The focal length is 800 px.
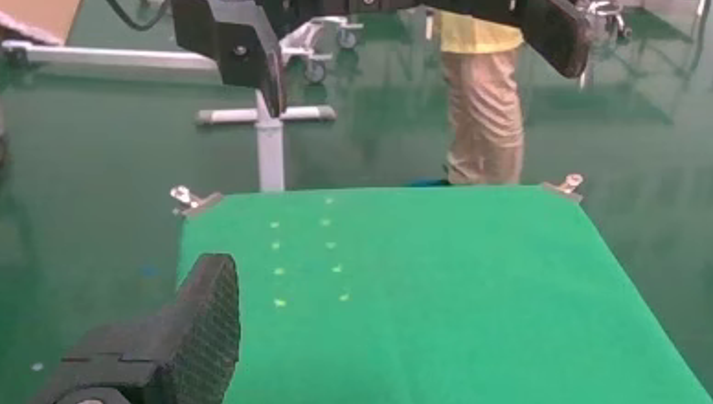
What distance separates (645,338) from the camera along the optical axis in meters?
0.966

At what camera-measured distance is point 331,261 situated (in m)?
1.171

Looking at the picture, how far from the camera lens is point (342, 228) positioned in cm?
124.1

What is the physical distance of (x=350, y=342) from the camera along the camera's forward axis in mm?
1011

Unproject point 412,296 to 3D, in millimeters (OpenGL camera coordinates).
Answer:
(77, -128, -1080)

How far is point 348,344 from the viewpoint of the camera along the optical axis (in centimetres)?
100.6

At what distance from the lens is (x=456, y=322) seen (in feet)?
3.366

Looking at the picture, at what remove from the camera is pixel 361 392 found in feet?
3.065

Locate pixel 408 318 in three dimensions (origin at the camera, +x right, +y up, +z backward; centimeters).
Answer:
(7.0, -15.3, -104.4)

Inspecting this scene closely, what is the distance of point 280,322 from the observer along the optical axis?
1.056 metres

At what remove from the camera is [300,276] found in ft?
3.760
